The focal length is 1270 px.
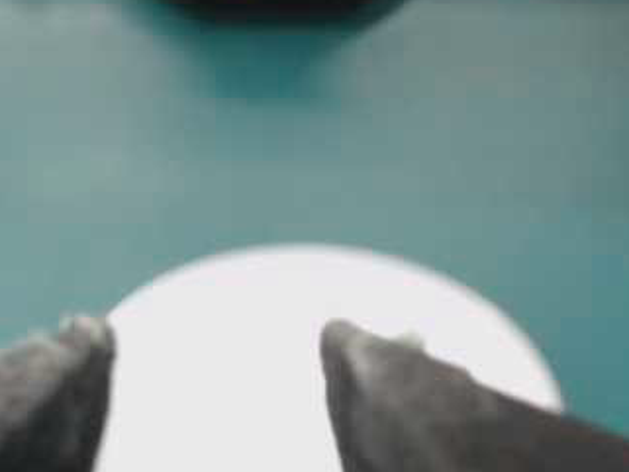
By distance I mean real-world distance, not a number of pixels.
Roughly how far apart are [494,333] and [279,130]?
237 millimetres

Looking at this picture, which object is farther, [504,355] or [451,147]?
[451,147]

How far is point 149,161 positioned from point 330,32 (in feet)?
0.525

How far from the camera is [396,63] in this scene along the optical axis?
0.689 meters

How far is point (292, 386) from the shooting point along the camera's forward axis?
0.455 meters

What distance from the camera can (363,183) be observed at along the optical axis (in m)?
0.597

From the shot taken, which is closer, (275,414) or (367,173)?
(275,414)

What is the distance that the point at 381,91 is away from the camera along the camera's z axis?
26.21 inches

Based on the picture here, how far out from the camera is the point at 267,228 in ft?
1.853

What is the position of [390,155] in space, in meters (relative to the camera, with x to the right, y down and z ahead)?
(0.036, -0.038, 0.617)

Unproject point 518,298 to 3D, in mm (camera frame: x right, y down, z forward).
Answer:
(84, 26, 533)

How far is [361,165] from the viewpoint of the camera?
60.9cm

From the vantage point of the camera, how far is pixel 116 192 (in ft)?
1.910

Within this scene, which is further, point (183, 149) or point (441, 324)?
point (183, 149)

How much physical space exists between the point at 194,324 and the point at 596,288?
18.9cm

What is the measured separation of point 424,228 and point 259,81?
0.481 ft

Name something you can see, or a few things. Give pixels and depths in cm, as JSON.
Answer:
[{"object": "bowl", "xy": [210, 465], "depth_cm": 42.3}]

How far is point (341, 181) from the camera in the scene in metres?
0.598
